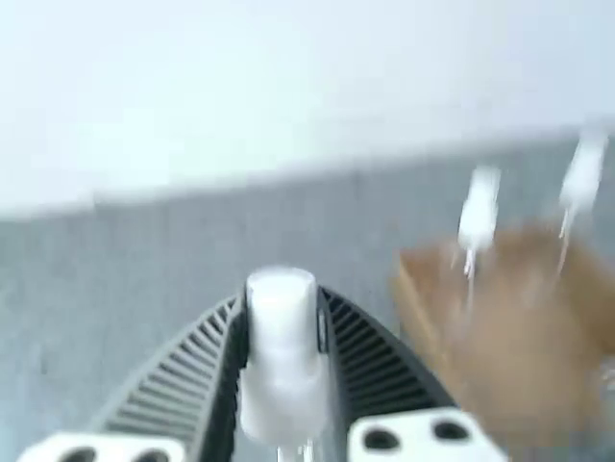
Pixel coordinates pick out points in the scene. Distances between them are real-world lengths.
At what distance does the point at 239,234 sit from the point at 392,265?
0.487 feet

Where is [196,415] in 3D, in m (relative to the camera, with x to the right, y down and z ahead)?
(-0.020, 0.034, 0.081)

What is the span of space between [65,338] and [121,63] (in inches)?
10.21

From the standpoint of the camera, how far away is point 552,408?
0.31m

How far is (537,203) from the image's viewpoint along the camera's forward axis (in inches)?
16.41

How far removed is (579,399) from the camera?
30.9 cm

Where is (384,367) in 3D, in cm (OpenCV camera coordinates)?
(1.7, 2.9, 9.4)

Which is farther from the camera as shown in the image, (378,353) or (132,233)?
(132,233)

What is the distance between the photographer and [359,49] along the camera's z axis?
1.410ft

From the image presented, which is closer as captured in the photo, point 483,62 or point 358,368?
point 358,368

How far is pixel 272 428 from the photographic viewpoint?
131 mm

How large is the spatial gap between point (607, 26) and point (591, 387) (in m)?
0.35

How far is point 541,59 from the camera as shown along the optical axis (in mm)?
453

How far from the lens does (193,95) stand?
450 mm

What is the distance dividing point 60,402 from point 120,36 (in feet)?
1.05

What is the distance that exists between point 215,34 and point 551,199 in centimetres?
35.5

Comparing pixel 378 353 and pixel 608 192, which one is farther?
pixel 608 192

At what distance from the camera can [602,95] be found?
1.592 ft

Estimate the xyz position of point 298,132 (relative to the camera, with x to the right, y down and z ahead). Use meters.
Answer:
(-0.009, -0.116, 0.490)

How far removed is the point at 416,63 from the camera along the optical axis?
44.5cm

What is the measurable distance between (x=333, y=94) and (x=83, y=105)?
0.852 ft
